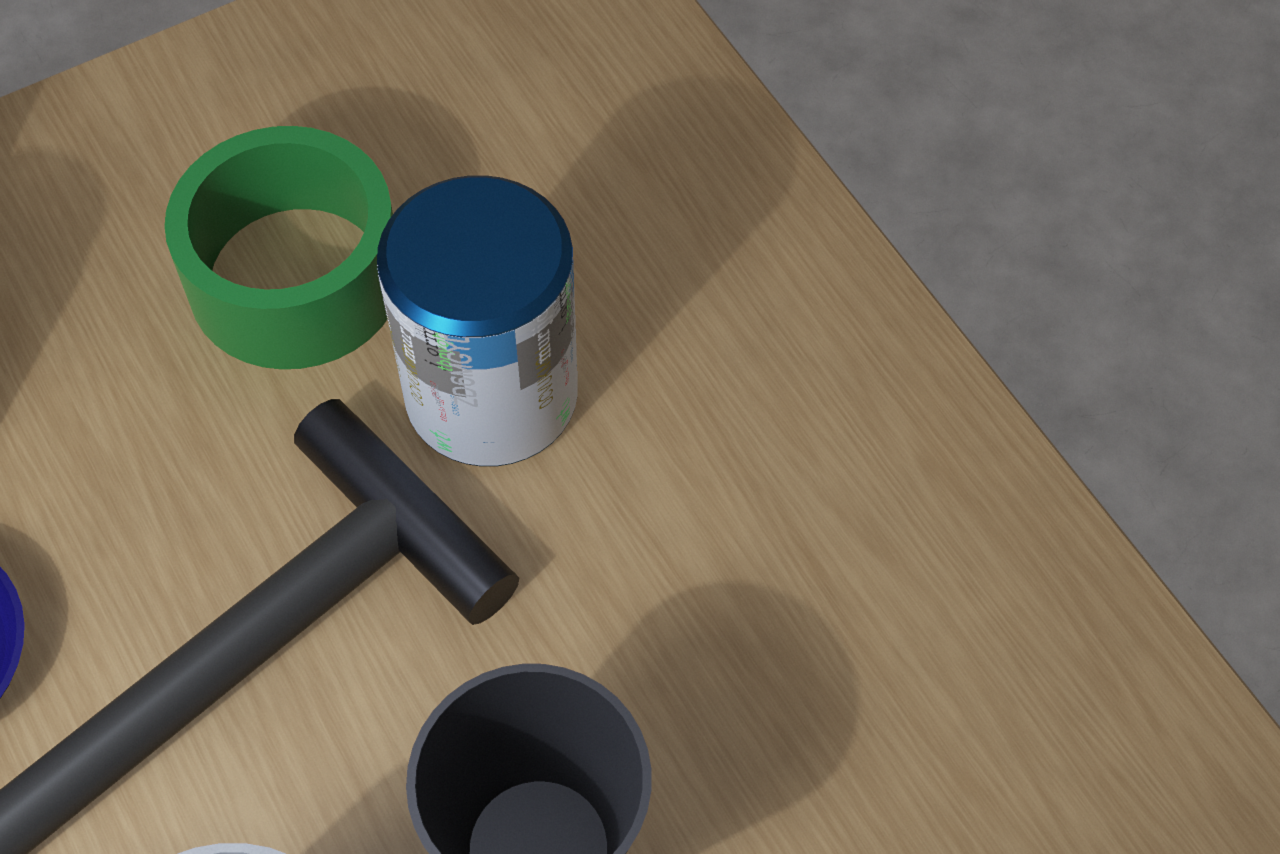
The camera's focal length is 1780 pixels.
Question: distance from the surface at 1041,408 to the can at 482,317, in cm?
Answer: It comes to 107.4 cm.

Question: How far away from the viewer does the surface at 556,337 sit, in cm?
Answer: The surface at 556,337 sits about 68.4 cm away.

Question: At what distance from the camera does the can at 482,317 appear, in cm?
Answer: 65.3 cm.

